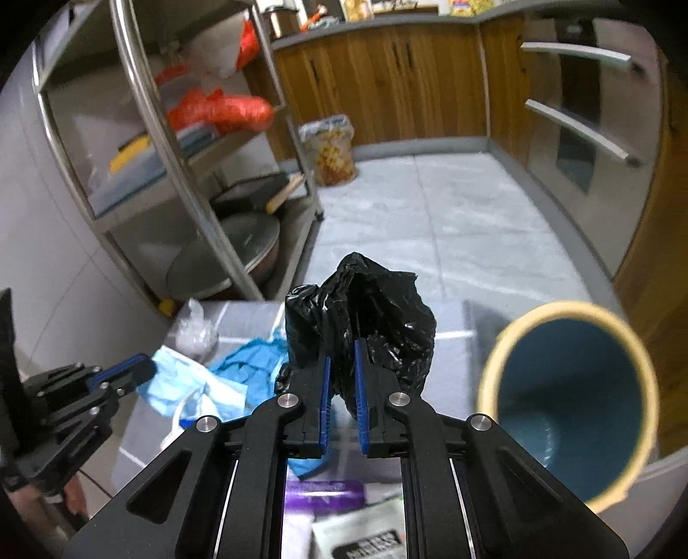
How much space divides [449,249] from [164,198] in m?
0.73

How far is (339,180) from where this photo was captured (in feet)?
3.88

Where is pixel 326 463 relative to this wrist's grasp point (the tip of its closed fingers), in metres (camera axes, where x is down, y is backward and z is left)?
(0.152, -0.103, 0.021)

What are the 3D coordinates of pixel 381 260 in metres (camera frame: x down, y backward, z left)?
(-0.070, -0.779, -0.108)

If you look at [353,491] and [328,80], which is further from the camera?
[328,80]

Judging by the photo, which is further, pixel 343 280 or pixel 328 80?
pixel 328 80

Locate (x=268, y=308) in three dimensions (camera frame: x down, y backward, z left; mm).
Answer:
(38, -410, 121)

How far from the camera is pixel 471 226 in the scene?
2.611 ft

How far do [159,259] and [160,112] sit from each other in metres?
0.55

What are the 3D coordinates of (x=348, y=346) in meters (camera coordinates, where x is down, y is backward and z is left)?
(0.027, -0.112, -0.001)

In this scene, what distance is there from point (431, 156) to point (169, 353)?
1452 millimetres

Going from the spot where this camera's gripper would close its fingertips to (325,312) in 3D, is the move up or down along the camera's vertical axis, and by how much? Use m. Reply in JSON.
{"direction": "up", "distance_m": 0.024}

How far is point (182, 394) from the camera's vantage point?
155 millimetres

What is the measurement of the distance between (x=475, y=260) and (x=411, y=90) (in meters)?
0.95

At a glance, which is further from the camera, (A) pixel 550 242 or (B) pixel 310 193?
(B) pixel 310 193

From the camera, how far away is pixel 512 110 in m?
0.75

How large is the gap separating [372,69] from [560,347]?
1.34 m

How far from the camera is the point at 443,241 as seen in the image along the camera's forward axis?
777 millimetres

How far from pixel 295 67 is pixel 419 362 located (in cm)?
144.8

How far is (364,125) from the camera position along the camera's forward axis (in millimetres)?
1206

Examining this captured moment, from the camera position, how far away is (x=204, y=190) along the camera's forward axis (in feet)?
2.80

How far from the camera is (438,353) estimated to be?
0.29 meters

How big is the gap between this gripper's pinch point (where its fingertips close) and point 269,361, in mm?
190

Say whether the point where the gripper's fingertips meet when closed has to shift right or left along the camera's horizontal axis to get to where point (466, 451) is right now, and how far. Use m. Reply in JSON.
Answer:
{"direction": "right", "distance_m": 0.032}

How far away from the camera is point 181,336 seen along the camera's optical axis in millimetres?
333

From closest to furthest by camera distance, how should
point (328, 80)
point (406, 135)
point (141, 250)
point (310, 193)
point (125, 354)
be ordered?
point (125, 354)
point (141, 250)
point (310, 193)
point (328, 80)
point (406, 135)

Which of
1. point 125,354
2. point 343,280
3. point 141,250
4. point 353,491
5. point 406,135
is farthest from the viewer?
point 406,135
